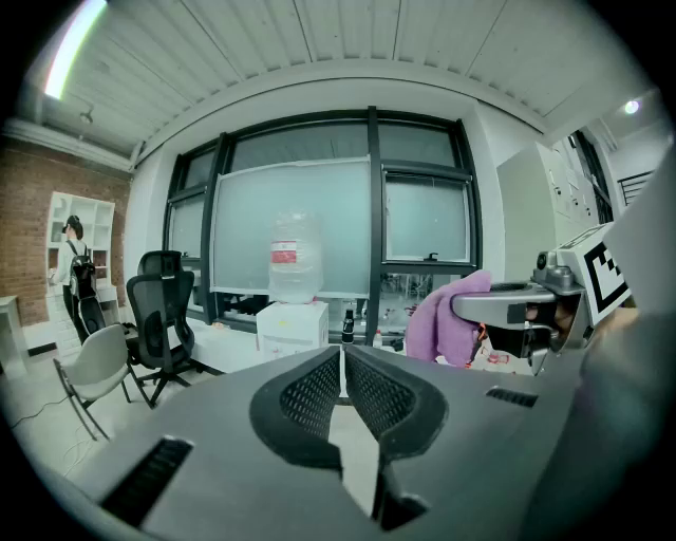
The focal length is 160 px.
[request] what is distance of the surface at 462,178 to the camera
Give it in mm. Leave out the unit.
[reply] 1071
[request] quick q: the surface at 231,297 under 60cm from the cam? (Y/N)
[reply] N
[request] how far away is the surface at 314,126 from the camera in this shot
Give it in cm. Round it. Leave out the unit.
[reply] 133
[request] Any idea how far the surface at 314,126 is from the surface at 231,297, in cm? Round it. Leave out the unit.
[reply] 202
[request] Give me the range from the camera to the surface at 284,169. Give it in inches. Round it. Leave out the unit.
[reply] 52
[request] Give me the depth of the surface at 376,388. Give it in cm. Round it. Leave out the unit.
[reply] 7
